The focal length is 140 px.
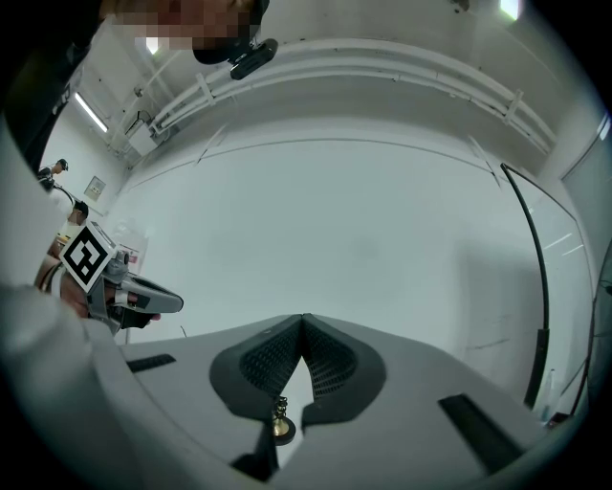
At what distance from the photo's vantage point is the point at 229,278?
582 mm

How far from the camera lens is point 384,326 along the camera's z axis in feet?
1.364

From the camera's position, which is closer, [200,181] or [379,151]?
[379,151]

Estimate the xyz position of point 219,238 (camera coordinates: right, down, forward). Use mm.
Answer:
(-447, -24, 680)

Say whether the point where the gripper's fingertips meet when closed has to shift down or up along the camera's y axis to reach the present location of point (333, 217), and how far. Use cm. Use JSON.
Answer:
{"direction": "up", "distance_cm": 16.4}

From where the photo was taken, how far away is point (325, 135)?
907mm

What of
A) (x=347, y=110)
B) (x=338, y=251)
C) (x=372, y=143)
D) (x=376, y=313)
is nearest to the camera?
(x=376, y=313)

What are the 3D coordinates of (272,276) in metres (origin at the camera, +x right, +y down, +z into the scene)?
(-0.136, 0.130, 0.557)

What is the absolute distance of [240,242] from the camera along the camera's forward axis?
25.45 inches

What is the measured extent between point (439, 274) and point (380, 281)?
25.5cm

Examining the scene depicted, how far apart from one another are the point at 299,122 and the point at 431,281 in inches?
58.00

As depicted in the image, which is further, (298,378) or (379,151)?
(379,151)

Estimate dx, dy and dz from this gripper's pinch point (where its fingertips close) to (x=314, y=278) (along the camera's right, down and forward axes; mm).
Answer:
(35, 75, 420)

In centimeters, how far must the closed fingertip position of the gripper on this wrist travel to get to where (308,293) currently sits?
42.1

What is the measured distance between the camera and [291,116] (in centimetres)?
117.8

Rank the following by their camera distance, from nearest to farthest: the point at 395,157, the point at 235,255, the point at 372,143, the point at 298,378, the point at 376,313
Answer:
the point at 298,378 < the point at 376,313 < the point at 235,255 < the point at 395,157 < the point at 372,143

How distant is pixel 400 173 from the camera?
2.168 feet

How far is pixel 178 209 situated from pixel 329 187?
3.625 feet

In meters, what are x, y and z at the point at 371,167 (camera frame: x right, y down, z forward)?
(0.357, -0.414, 0.705)

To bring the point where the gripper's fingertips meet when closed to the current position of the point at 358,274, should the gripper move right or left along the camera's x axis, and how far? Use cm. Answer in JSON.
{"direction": "right", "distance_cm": 19.5}

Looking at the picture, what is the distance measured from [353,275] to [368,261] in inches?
3.08

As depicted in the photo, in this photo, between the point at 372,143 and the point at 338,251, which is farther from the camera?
the point at 372,143

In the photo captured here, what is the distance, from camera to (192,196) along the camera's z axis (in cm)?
89.3

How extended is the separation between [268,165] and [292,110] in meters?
1.042

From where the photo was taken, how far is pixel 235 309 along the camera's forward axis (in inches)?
20.62

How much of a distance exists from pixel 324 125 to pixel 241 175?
78.2 centimetres

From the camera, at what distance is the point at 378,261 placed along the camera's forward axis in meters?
0.508
